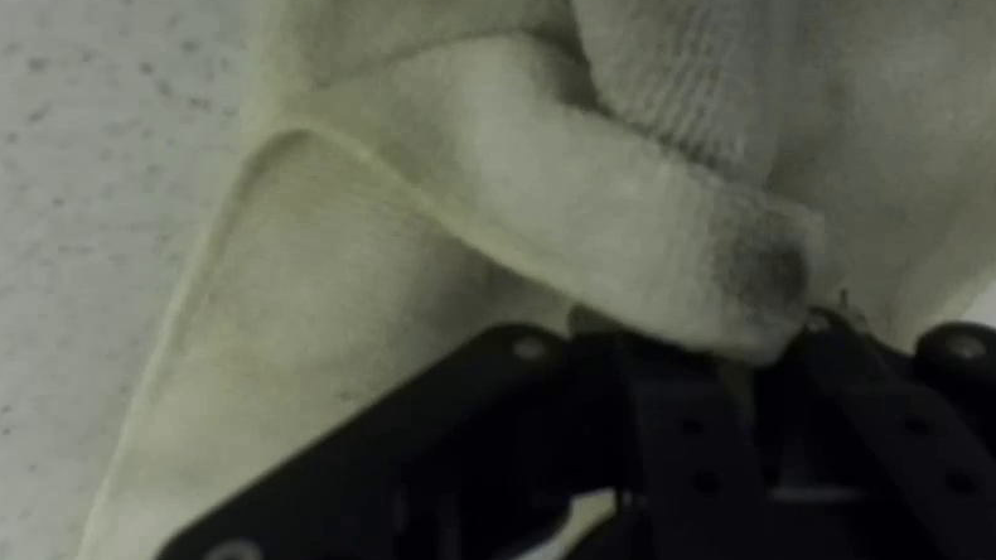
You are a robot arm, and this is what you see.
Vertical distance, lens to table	14.4 cm.
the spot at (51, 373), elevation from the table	0.0 cm.
